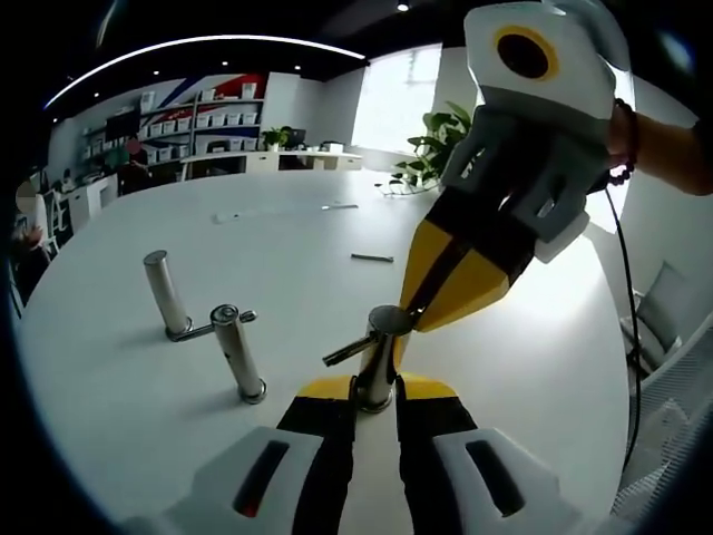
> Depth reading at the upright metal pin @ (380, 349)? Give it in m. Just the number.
0.097
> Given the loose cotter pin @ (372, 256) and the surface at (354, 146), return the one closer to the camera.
loose cotter pin @ (372, 256)
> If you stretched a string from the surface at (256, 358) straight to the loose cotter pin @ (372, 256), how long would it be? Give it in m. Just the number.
0.188
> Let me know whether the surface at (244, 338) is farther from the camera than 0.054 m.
yes
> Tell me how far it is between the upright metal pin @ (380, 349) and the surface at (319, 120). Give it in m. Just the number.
6.103
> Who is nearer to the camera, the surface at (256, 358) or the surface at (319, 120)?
surface at (256, 358)
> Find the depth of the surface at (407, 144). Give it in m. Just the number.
3.138
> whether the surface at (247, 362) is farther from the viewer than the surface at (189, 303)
no
